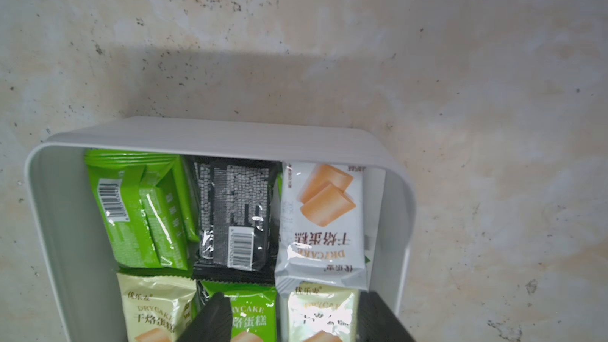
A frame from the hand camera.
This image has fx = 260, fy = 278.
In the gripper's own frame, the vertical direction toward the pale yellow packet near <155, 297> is down.
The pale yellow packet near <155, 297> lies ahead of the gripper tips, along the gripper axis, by 1.7 in.
